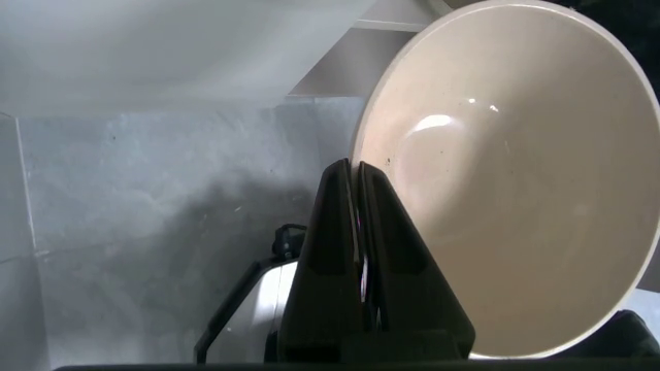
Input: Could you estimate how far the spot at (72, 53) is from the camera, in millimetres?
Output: The spot at (72, 53) sits about 279 millimetres away.
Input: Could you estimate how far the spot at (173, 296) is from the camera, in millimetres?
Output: The spot at (173, 296) sits about 695 millimetres away.
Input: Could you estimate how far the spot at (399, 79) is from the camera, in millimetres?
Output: The spot at (399, 79) sits about 132 millimetres away.
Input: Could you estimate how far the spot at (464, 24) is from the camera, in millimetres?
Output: The spot at (464, 24) sits about 127 millimetres away.
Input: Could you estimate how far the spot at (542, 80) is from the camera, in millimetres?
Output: The spot at (542, 80) sits about 152 millimetres away.
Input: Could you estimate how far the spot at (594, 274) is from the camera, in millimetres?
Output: The spot at (594, 274) sits about 149 millimetres away.
